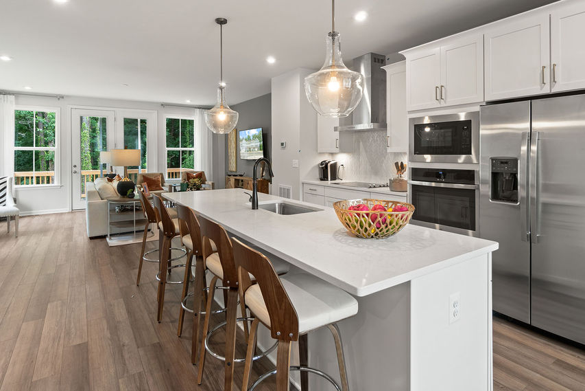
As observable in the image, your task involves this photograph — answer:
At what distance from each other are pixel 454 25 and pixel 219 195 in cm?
295

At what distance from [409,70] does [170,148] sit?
692 centimetres

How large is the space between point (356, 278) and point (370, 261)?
0.21 m

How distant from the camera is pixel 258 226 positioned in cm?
201

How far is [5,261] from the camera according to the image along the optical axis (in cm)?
414

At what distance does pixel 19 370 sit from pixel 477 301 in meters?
2.51

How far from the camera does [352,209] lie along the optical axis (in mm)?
1743

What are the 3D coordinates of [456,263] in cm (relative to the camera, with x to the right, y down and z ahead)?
(64, 26, 135)

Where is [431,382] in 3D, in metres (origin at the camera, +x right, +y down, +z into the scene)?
(0.52, 0.70, 1.30)

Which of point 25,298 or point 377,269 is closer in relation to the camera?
point 377,269

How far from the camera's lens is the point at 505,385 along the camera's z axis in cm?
188

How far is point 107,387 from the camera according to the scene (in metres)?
1.88

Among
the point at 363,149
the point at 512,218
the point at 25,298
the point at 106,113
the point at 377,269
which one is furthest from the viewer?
the point at 106,113

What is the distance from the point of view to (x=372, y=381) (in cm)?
138

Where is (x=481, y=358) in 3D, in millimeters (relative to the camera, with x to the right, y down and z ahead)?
(828, 711, 1520)

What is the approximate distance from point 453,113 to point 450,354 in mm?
2274

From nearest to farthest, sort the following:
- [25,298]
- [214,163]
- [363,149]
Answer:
1. [25,298]
2. [363,149]
3. [214,163]

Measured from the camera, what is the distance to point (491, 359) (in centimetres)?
155

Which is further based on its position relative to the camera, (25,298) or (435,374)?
(25,298)

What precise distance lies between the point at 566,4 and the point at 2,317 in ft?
15.2

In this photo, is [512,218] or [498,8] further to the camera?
[498,8]

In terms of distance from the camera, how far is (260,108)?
762cm

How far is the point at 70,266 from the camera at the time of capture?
399 cm
